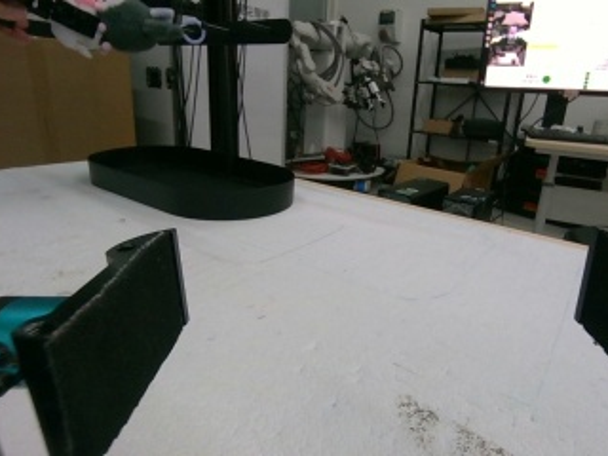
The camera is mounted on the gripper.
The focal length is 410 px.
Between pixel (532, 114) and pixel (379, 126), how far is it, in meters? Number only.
1.220
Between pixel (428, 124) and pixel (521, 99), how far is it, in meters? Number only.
0.665
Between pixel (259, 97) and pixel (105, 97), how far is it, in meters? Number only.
0.769
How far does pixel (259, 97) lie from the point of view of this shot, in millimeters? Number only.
2309
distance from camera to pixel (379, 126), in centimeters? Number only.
352.0
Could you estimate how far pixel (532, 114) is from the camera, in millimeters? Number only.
2761
